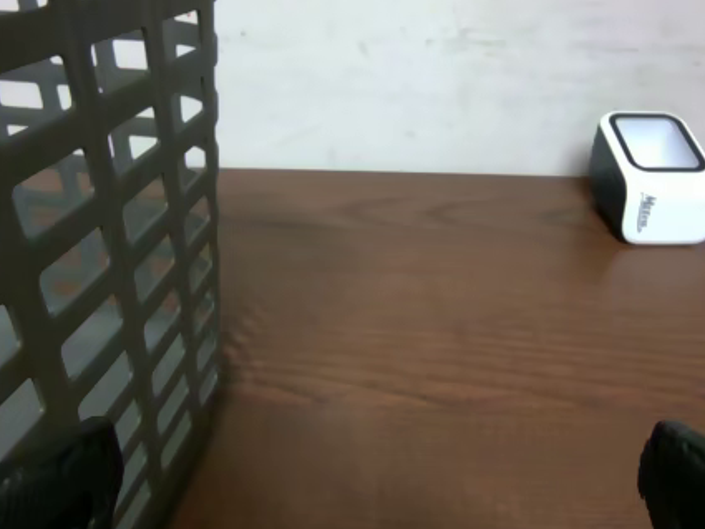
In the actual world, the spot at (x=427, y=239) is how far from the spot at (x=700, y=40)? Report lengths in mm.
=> 356 mm
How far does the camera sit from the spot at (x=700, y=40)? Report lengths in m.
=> 0.527 m
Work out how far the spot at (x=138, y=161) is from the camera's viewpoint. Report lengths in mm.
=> 172 mm
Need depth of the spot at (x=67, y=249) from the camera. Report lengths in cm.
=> 14.5 cm
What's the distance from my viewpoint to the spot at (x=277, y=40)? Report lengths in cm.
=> 55.5 cm
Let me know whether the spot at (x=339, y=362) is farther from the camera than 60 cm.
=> nope
